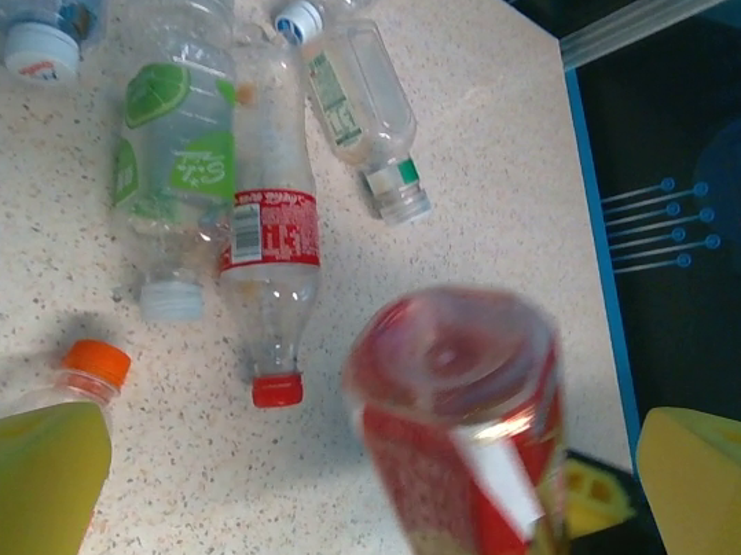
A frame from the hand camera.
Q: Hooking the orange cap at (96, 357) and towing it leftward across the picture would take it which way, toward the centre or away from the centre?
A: away from the centre
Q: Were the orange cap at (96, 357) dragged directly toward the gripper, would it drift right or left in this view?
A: right
